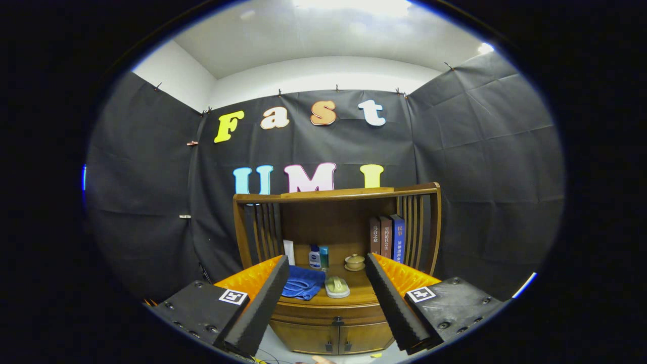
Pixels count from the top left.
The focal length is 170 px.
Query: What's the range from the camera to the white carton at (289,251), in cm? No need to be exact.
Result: About 66 centimeters.
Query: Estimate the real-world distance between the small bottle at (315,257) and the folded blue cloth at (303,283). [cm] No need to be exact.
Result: About 22 centimeters.
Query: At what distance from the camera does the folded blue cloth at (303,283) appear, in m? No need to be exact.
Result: About 0.45 meters.
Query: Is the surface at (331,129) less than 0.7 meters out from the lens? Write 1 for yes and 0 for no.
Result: 0
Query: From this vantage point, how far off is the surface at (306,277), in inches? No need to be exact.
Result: About 19 inches.
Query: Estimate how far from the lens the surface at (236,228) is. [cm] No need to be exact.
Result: About 39 centimeters.
